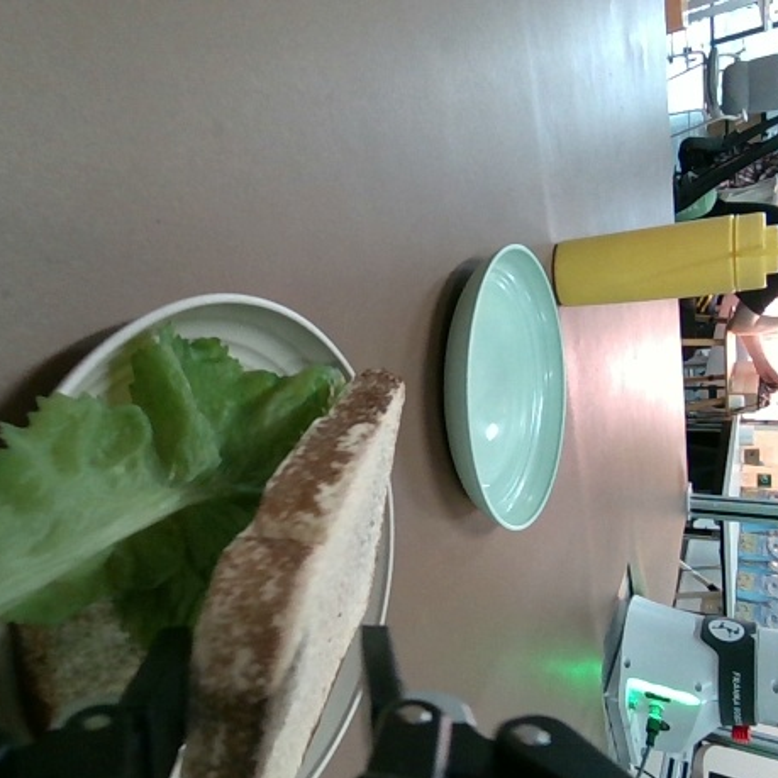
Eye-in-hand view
1. With depth held fixed, what translation aligns the gripper with the top slice at (297, 578)?
6 mm right, then 29 mm up.
2. Distance, please: fingertips to the lettuce at (95, 492).
About 65 mm.
3. The plate at (229, 314) sideways from the fingers: how far?
23 mm left.
